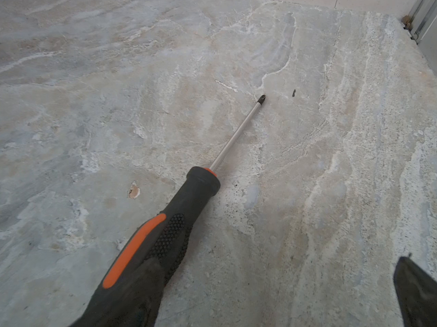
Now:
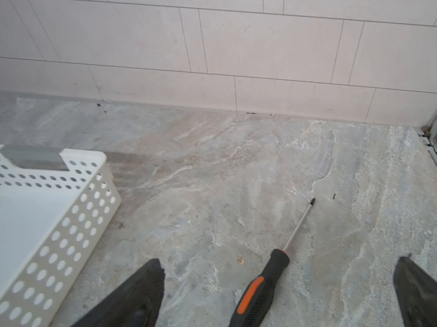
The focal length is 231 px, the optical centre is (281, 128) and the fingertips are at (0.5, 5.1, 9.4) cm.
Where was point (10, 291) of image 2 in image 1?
out of view
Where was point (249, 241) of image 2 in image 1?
[153, 161]
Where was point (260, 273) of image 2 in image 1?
[164, 209]
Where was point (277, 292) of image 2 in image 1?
[199, 235]
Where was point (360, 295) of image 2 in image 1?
[332, 222]
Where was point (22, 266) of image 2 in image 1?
out of view
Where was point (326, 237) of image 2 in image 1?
[282, 147]
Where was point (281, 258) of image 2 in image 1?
[202, 182]
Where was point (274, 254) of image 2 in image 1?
[191, 176]
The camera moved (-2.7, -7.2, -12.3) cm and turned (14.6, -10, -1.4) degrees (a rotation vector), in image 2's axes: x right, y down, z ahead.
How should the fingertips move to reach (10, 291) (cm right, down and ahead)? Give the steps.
Same point in image 1: out of view, so can't triangulate
Depth ≈ 19.5 cm
Right of the camera ≈ -23.0 cm
Down from the camera ≈ 12.9 cm
From the fingertips = (right, down, depth) - fingertips = (-23.0, 12.9, 19.5) - (0.5, 5.1, 9.4) = (-23.5, 7.8, 10.1) cm
Between the fingers? no
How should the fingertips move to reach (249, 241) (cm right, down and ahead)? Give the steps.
Same point in image 1: (153, 161)
Lens distortion: small
With the camera's turn undone = (153, 161) rotated by (-14.6, 10, 1.4) degrees = (194, 217)
Parallax in x = 194 - 249 = -55 px
Pixels from centre = 194 - 281 = -87 px
Depth = (focal length * move right - pixels from centre * move ahead) / parallax = (231 * (-2.7) - (-87) * (-12.3)) / (-55) = (-623.7 - 1070.1) / (-55) = -1693.8 / (-55) = 30.8 cm
Right of the camera ≈ -4.2 cm
Down from the camera ≈ 14.0 cm
From the fingertips = (right, down, depth) - fingertips = (-4.2, 14.0, 30.8) - (0.5, 5.1, 9.4) = (-4.7, 8.9, 21.4) cm
Between the fingers? no
